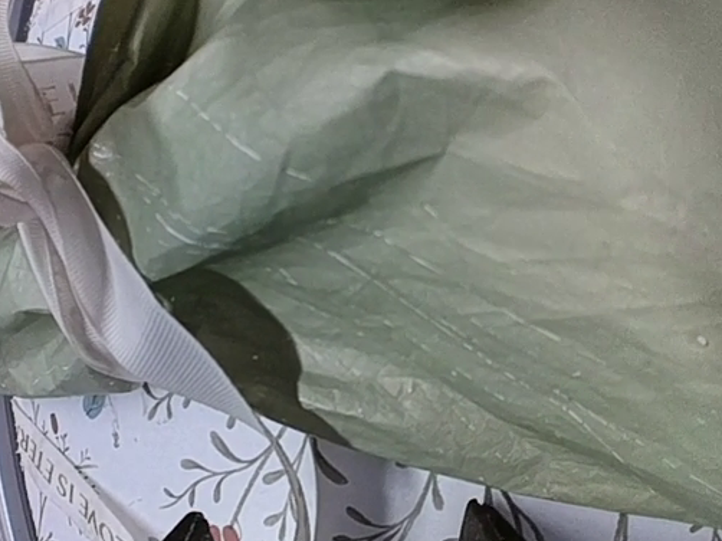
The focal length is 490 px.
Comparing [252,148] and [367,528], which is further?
[367,528]

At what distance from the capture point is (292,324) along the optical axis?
0.09m

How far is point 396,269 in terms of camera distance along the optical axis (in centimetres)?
7.1

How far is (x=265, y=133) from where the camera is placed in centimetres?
5.8

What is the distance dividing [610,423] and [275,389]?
6.1 cm

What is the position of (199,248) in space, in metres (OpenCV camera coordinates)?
(-0.025, -0.004, 0.074)

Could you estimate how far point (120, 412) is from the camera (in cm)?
14.4

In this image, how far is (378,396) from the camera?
0.287 feet

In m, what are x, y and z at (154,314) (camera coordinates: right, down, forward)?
(-0.038, 0.008, 0.085)

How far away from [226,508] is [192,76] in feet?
0.36

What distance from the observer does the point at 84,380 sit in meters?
0.12

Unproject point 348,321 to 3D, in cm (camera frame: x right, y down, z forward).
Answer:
(-0.2, 0.9, 8.4)

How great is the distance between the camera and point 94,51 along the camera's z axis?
93 millimetres

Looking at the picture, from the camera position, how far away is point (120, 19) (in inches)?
3.64

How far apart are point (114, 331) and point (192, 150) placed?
0.163 feet

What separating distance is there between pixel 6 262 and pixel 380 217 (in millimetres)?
131

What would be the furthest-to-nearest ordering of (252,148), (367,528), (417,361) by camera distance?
(367,528) → (417,361) → (252,148)

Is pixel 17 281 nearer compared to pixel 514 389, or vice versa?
pixel 514 389

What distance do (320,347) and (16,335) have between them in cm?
10.9

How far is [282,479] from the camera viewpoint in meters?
0.12

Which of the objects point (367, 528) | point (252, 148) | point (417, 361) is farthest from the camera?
point (367, 528)

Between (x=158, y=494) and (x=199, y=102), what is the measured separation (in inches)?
4.82

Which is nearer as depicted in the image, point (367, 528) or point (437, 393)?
point (437, 393)
